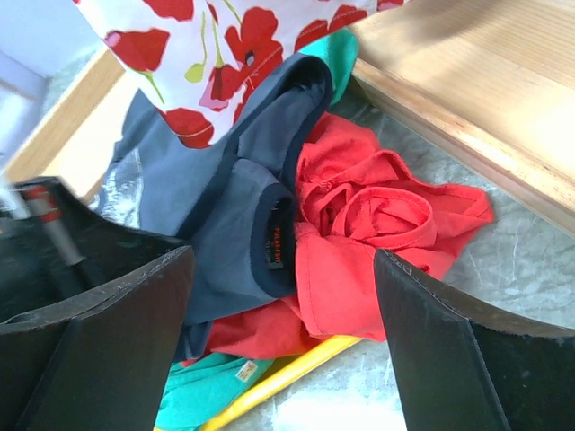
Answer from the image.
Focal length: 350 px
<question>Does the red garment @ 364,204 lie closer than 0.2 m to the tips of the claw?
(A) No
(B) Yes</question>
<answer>(B) Yes</answer>
